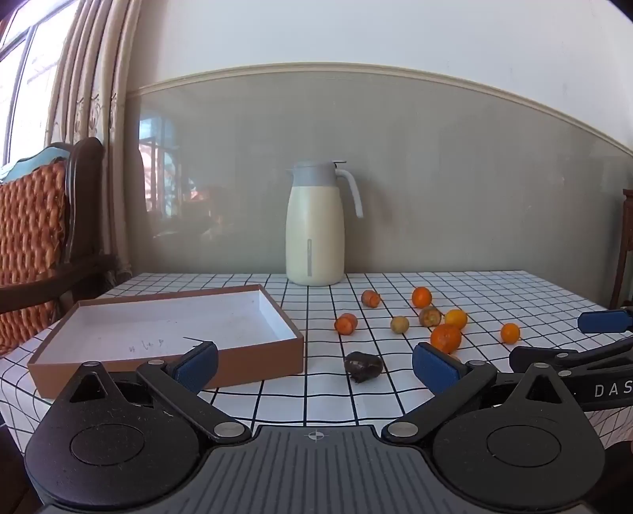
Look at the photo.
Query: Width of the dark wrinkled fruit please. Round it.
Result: Maybe 0.04 m.
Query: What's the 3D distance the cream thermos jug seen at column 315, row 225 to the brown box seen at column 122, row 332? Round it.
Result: 0.43 m
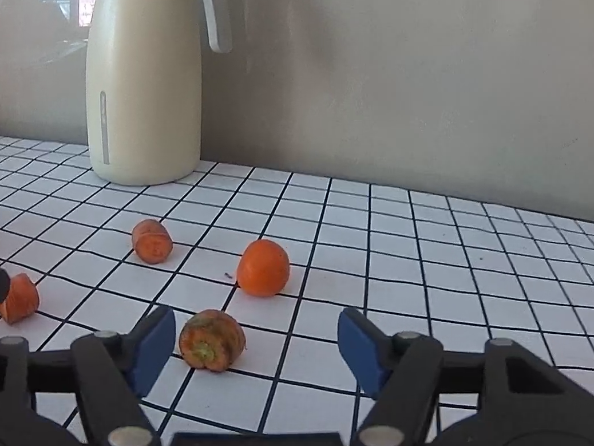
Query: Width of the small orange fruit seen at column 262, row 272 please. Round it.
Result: Maybe 0.04 m.
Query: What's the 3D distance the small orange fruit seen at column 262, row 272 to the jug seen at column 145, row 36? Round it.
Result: 0.27 m
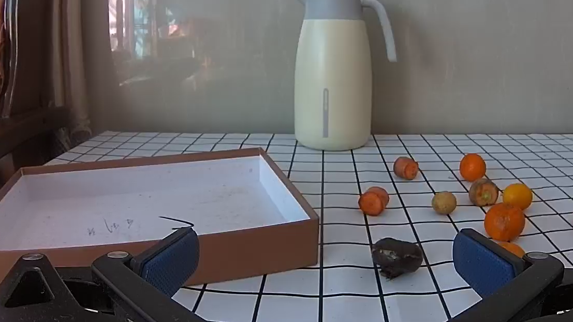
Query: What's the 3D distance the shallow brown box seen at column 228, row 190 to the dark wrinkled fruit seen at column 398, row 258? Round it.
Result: 0.26 m
